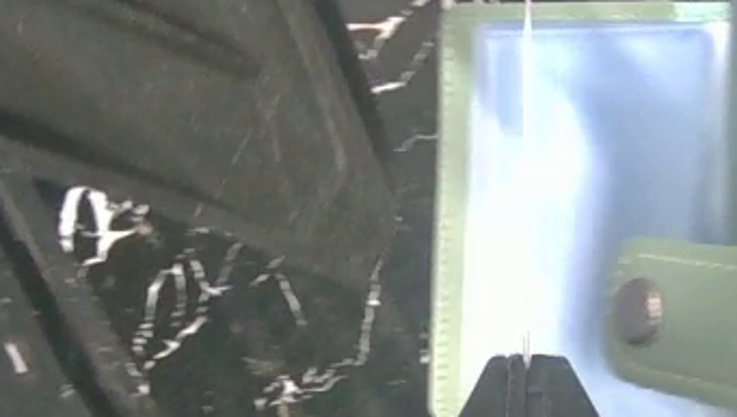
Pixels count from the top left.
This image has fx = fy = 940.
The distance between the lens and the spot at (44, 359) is 13.9 inches.
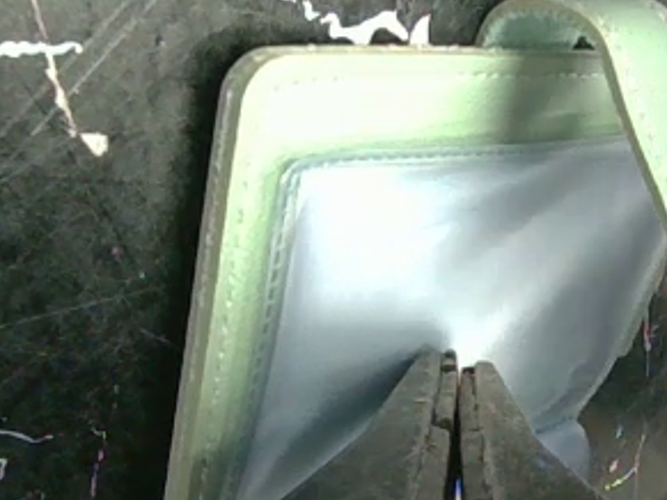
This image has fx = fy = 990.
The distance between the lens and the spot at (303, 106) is 4.2 inches.
